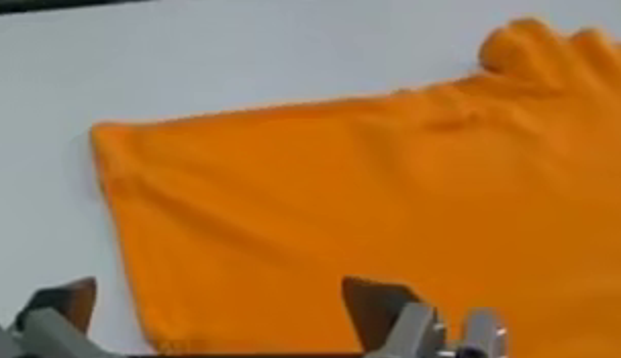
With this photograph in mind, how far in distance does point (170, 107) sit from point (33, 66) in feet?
0.454

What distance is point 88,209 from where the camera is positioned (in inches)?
15.17

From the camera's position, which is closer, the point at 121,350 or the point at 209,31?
the point at 121,350

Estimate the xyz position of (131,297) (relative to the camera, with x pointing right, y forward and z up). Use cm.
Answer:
(-9.0, 33.1, -5.9)

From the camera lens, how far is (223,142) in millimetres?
456

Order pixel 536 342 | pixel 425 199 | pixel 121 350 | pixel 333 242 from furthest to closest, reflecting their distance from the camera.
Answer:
pixel 425 199, pixel 333 242, pixel 536 342, pixel 121 350

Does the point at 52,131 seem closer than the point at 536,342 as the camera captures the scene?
No

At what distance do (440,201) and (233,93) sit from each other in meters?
0.182

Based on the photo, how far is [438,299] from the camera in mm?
356

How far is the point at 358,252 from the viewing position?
1.236 feet

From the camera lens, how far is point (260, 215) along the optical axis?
0.393 metres

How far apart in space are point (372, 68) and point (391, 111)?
0.250 ft

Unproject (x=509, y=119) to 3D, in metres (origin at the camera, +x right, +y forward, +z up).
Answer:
(0.139, 0.511, 0.043)

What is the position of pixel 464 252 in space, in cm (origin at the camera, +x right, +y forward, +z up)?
(8.0, 38.7, -3.9)

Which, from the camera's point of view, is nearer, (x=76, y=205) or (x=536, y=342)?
(x=536, y=342)

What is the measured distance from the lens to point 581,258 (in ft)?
1.288

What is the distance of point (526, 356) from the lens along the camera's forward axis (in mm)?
332

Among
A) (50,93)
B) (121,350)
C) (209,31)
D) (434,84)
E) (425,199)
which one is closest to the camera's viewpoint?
(121,350)

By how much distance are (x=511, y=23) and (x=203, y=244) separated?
14.88 inches

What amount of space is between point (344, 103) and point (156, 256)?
20.6cm

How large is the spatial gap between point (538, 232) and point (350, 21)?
0.315m

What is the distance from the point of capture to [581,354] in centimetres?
33.6

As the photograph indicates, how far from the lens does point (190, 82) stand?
0.526 m
